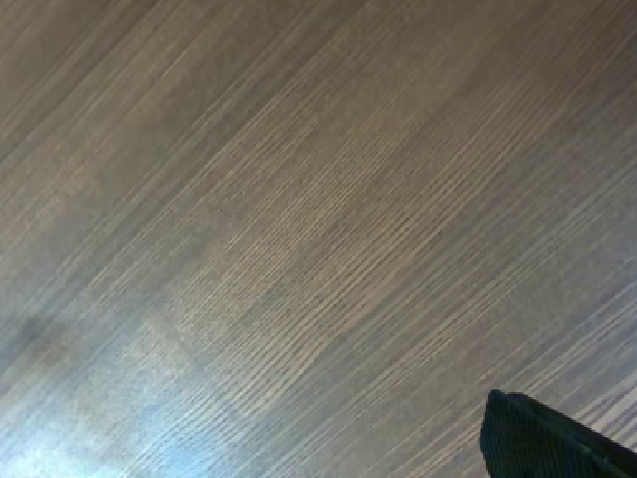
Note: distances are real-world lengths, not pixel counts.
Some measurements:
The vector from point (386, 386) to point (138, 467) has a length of 17.4 cm.
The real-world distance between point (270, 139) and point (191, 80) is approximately 7.7 cm.
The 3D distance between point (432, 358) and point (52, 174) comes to 29.9 cm.
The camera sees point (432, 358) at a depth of 32.5 cm.
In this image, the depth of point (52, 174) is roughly 38.5 cm.
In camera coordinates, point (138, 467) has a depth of 35.1 cm.
